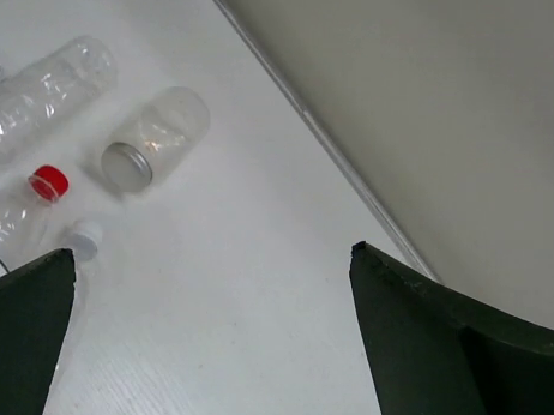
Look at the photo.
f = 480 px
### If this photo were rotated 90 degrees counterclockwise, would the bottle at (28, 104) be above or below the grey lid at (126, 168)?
Below.

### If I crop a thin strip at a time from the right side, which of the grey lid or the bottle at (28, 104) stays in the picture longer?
The bottle.

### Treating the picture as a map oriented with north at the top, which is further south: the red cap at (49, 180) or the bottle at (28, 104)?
The red cap.

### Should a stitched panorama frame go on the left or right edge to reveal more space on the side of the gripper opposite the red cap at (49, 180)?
Right.

